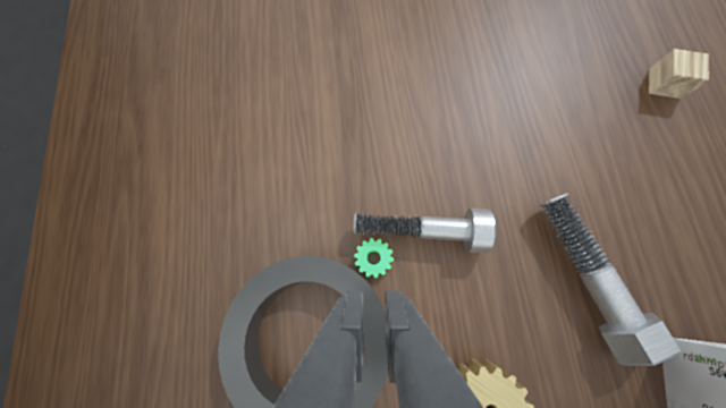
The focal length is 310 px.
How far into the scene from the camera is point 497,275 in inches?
8.82

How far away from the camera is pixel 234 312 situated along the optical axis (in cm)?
20.4

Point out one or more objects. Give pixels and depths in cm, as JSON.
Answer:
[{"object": "gear", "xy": [370, 248], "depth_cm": 22.4}, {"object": "block", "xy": [678, 74], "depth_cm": 23.0}, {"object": "bolt", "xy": [466, 230], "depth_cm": 21.1}]

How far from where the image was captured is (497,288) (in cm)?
22.2

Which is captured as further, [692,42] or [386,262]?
[692,42]

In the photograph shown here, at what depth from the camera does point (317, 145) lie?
25.7 centimetres

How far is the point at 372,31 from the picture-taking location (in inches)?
11.11

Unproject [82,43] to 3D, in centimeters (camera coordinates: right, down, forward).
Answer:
(-26.4, -15.1, 29.6)

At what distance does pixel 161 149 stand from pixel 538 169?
305 mm

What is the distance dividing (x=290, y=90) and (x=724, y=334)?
1.176 ft

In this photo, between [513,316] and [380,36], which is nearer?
[513,316]

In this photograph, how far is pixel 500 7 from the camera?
0.28 metres

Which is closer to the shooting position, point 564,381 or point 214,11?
point 564,381

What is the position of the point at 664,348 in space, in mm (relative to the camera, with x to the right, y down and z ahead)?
(172, 83, 179)

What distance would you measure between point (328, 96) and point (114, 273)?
217mm

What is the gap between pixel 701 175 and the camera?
234 millimetres

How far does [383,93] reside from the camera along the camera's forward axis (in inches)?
10.46

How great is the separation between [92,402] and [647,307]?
15.19 inches
